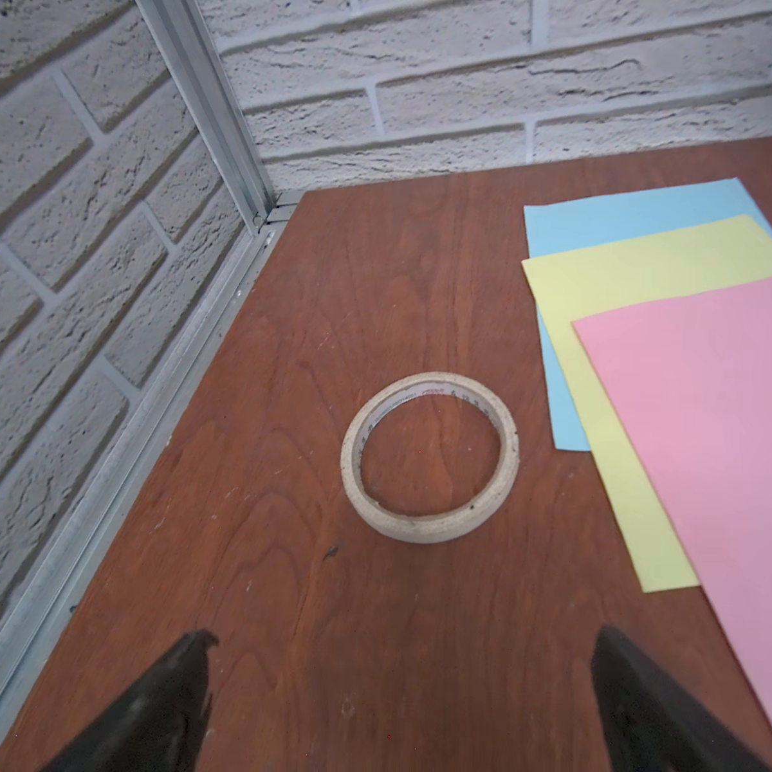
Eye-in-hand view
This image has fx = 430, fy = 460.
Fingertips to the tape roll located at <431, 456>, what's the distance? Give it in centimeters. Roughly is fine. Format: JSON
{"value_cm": 14}
